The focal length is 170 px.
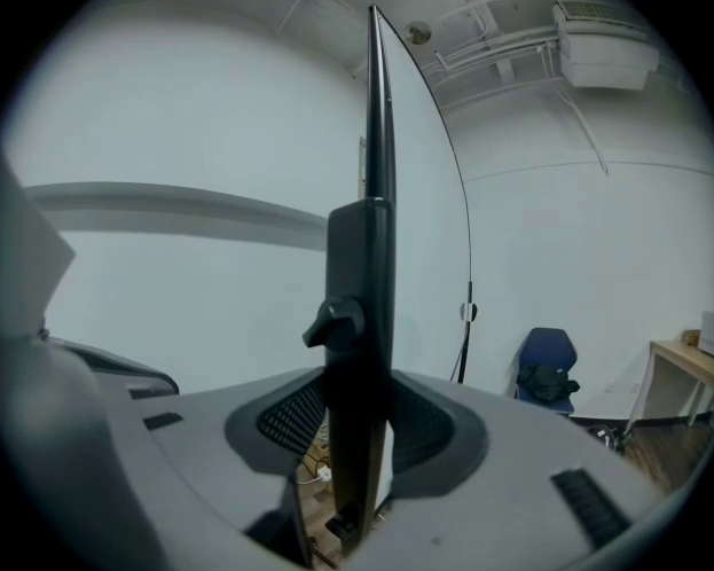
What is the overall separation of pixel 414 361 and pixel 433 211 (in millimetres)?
1560

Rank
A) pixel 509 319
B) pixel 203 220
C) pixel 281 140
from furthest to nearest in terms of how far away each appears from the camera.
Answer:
pixel 509 319
pixel 281 140
pixel 203 220

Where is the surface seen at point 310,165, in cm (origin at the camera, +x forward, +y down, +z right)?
(83.0, -66.6, -26.4)

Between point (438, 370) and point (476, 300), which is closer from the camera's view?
point (476, 300)

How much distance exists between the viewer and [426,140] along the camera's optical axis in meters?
1.533

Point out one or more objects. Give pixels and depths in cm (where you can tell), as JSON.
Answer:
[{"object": "whiteboard", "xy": [432, 220], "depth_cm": 165.6}, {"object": "clamp knob", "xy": [330, 322]}]

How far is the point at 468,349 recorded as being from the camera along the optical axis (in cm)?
137.5

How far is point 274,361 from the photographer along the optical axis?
2.871ft

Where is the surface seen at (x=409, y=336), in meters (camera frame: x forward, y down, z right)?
(1.520, 0.472, 0.484)

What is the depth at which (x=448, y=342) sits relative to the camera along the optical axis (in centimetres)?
152.2

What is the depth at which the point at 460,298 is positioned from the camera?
4.842ft

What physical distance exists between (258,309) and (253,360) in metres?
0.276

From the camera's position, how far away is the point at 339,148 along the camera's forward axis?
37.84 inches

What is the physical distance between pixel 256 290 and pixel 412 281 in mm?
1230

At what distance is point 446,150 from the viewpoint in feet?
4.858

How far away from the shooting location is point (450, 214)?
1.515m

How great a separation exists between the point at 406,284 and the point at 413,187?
3.187 feet

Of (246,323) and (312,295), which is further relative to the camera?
(312,295)
